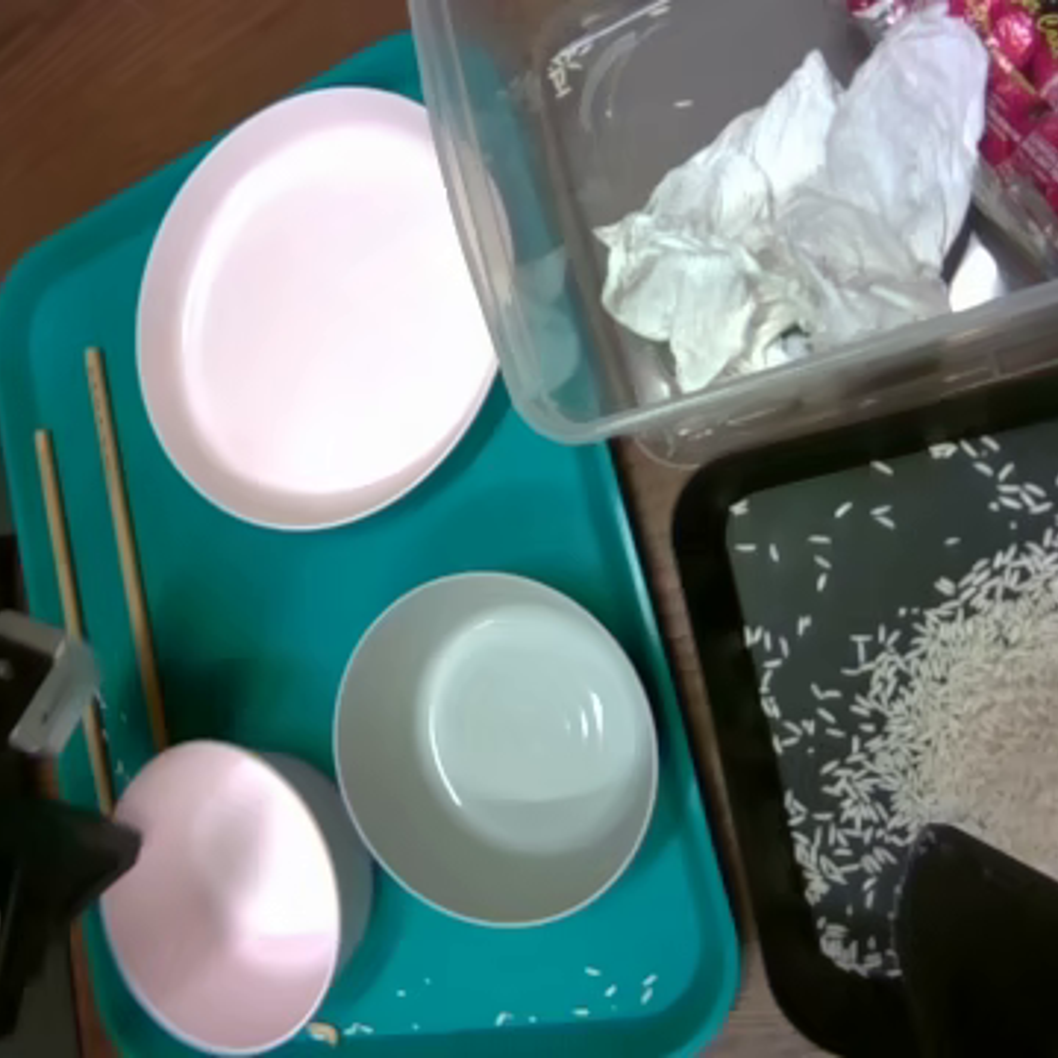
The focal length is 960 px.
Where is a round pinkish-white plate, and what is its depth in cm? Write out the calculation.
Position in the image: (318, 365)
Edge pixels: (245, 123), (359, 516)
Apparent size = √((359 - 245)² + (516 - 123)²) = 409 px
True size ≈ 18.3 cm
Distance = focal length × true size / apparent size = 960 × 18.3 / 409 = 43.0 cm
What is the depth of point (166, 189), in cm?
45.4
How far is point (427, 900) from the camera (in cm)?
34.8
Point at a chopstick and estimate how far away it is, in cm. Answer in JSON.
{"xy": [45, 442], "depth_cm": 48.8}
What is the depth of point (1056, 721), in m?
0.28
